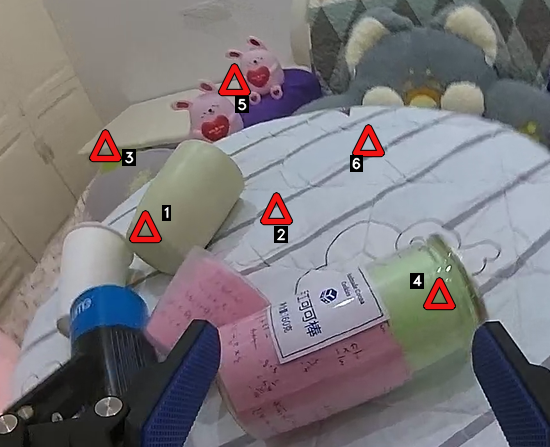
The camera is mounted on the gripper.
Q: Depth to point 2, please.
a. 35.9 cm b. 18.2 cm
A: a
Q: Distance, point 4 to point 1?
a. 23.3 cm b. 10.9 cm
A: a
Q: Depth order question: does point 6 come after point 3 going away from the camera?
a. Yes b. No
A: b
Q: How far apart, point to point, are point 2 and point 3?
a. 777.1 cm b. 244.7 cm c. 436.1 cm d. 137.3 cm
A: d
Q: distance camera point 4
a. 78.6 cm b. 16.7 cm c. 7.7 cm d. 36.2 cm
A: b
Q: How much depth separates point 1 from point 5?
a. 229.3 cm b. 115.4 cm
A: b
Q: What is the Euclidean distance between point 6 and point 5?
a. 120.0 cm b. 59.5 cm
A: a
